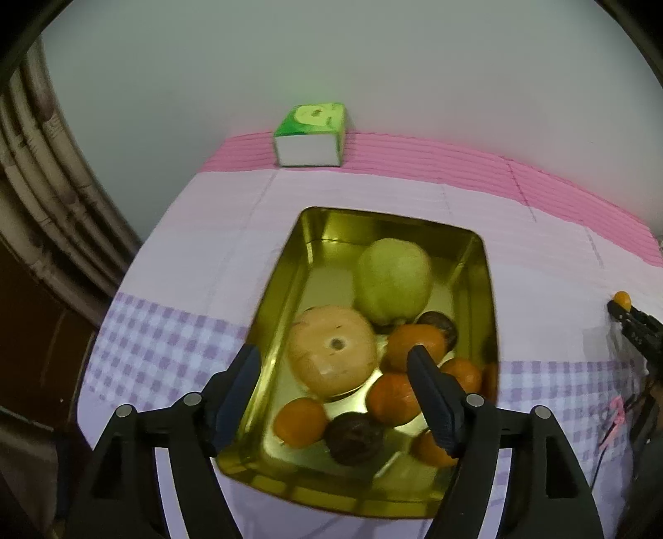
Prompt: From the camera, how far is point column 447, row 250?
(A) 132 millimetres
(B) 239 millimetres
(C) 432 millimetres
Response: B

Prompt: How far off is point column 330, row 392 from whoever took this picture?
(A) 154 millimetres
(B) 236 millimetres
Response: A

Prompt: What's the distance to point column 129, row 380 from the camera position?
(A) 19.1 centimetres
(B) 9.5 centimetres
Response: A

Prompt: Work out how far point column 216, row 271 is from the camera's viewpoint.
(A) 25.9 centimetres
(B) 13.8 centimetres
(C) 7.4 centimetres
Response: A

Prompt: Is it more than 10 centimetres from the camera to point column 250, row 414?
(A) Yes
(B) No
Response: A

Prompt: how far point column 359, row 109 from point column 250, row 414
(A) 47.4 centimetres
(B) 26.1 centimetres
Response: A

